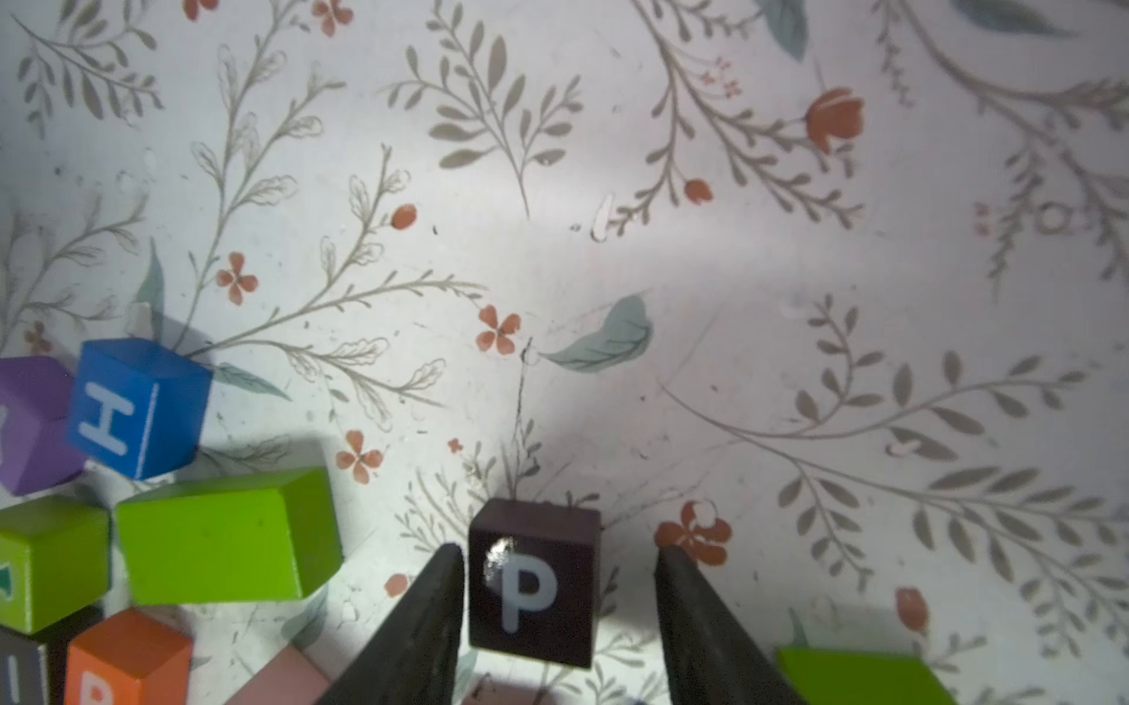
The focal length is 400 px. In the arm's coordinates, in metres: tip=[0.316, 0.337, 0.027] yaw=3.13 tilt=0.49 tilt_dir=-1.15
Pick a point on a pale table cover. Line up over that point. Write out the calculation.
Pale table cover: pixel (673, 255)
Where the gripper would land: (561, 572)
Offset right in the picture ≈ 0.026 m
Offset up in the picture ≈ 0.071 m
Picture right, in the arm's axes = (cos(yaw), sin(yaw)) = (cos(3.13), sin(3.13)) = (-1.000, 0.012)
Picture up, in the arm's axes = (-sin(yaw), cos(yaw)) = (-0.012, -1.000)
Move = offset right · picture right + offset up · picture up = 0.026 · (-1.000, 0.012) + 0.071 · (-0.012, -1.000) = (-0.027, -0.071) m
Goal = tip + move = (0.316, 0.337) + (-0.027, -0.071) = (0.289, 0.266) m
Distance to move = √((-0.027)² + (-0.071)²) = 0.076 m
Lined up to begin with (within 0.02 m)? 0.076 ≥ 0.02, so no
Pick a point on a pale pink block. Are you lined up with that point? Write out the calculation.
Pale pink block: pixel (277, 681)
Where the gripper would land: (561, 572)
Offset right in the picture ≈ -0.083 m
Offset up in the picture ≈ -0.040 m
Picture right, in the arm's axes = (cos(yaw), sin(yaw)) = (cos(3.13), sin(3.13)) = (-1.000, 0.012)
Picture up, in the arm's axes = (-sin(yaw), cos(yaw)) = (-0.012, -1.000)
Move = offset right · picture right + offset up · picture up = -0.083 · (-1.000, 0.012) + (-0.040) · (-0.012, -1.000) = (0.083, 0.039) m
Goal = tip + move = (0.316, 0.337) + (0.083, 0.039) = (0.399, 0.376) m
Distance to move = √(0.083² + 0.039²) = 0.092 m
Lined up (within 0.02 m)? 0.092 ≥ 0.02, so no
